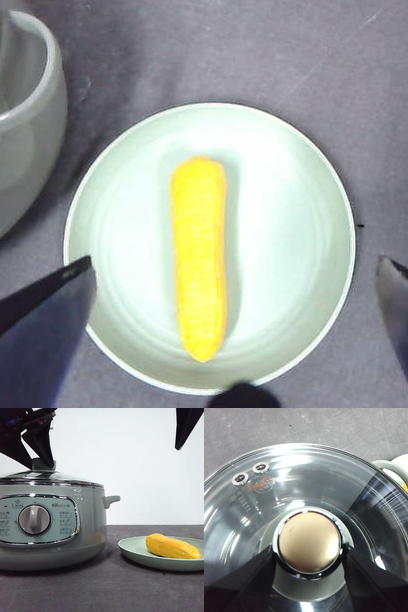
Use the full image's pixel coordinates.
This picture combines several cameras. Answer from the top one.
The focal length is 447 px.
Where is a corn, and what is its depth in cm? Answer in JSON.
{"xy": [200, 257], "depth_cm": 29.1}
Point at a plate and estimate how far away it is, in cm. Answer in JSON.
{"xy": [308, 232], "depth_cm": 32.7}
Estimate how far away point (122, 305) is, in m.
0.32
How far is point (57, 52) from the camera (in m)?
0.24
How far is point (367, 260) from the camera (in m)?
0.33
